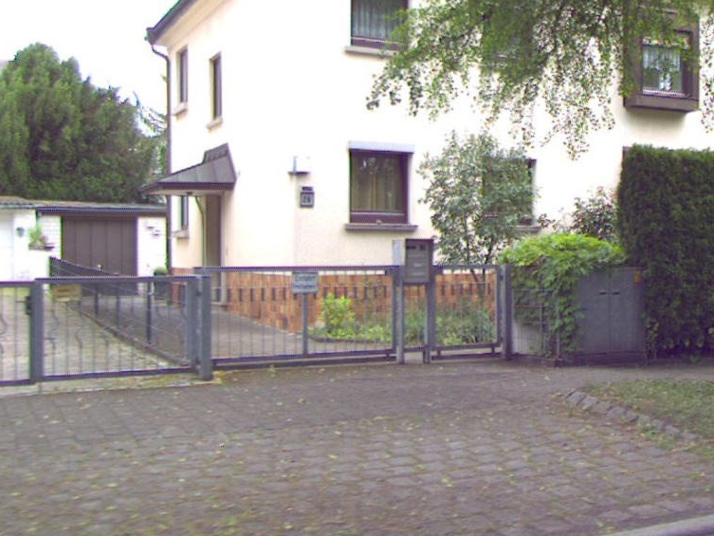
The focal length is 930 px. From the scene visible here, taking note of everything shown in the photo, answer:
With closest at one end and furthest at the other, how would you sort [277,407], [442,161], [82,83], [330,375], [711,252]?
[277,407], [330,375], [711,252], [442,161], [82,83]

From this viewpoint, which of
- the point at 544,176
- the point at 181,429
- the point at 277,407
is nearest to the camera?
the point at 181,429

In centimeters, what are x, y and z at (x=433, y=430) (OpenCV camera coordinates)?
(62, 123, 736)

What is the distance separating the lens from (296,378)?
31.1ft

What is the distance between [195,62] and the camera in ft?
67.5

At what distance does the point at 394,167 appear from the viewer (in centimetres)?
1623

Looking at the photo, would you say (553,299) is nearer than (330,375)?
No

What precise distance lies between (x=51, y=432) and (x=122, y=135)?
116ft

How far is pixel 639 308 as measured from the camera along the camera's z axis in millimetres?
11840

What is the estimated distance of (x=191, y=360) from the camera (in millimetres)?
9740

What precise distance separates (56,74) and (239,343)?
90.3 ft

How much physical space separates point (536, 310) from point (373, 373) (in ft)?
9.06

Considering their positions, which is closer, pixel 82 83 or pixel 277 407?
pixel 277 407

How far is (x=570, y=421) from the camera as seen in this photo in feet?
24.5

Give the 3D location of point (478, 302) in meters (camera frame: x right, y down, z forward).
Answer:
(1.89, 0.51, 14.31)

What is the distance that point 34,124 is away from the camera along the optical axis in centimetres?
3728

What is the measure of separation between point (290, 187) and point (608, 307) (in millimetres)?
5791

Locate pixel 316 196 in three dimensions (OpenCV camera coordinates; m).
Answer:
(-0.63, -1.11, 15.36)

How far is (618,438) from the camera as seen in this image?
6.78m

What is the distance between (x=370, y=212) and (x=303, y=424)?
8582 mm

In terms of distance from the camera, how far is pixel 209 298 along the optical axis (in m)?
10.6

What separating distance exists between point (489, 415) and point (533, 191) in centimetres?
1004

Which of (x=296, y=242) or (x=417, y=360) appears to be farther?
(x=296, y=242)
